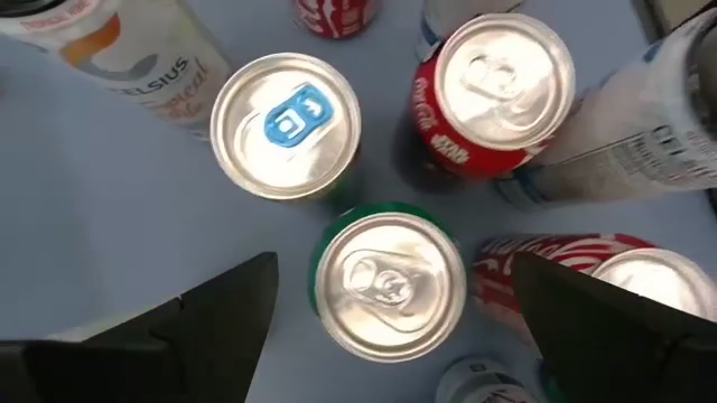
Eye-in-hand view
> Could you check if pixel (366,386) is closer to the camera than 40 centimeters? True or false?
true
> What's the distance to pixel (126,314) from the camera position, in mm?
251 millimeters
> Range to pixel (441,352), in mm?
250 millimeters
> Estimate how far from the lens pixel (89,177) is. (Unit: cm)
26.1 centimeters
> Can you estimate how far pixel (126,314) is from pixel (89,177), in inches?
4.0 inches
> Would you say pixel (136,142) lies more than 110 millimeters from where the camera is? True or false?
true
